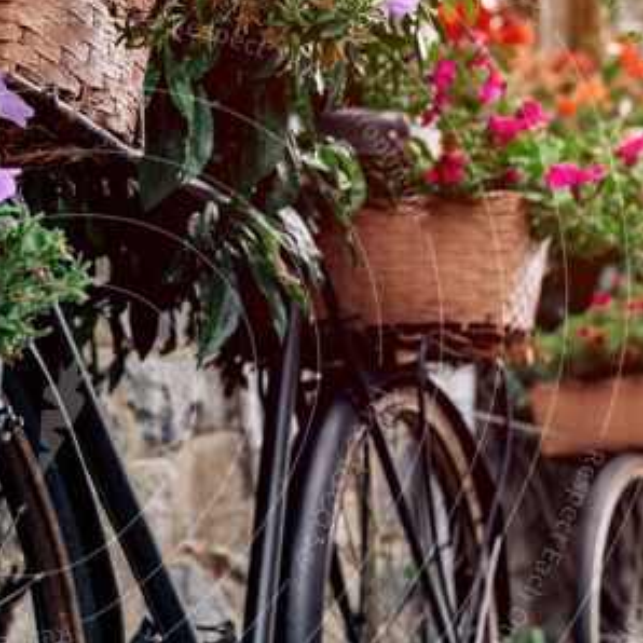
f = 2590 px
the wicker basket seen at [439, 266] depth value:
2900 mm.
